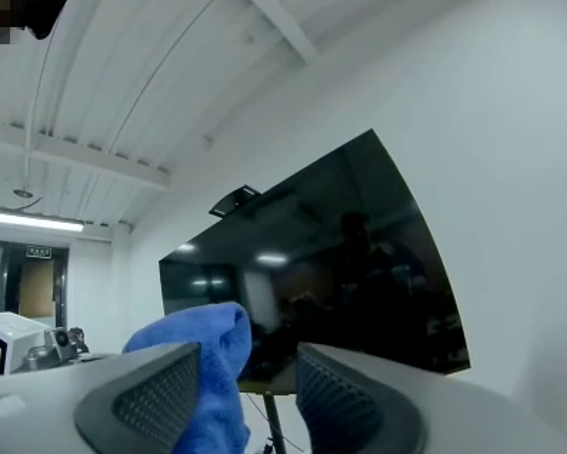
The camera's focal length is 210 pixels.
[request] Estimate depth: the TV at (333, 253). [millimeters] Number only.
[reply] 654
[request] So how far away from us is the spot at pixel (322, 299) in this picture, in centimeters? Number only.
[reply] 64.6
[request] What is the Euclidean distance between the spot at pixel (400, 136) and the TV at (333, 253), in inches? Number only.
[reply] 31.0
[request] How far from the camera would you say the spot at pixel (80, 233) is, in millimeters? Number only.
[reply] 2298
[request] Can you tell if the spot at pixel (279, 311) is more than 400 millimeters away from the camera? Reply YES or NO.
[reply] YES
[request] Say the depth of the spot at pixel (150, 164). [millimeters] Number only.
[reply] 1974
